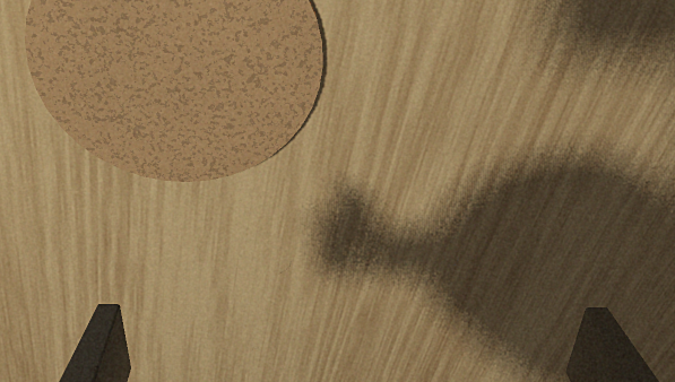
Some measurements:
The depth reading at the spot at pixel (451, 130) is 9in.
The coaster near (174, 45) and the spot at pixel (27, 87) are 2in apart.
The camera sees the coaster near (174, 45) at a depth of 8in.
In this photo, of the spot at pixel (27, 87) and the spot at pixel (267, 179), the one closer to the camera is the spot at pixel (27, 87).
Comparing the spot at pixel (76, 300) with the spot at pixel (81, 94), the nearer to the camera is the spot at pixel (81, 94).
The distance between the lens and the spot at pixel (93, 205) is 10in.
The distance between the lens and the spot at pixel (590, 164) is 10in.
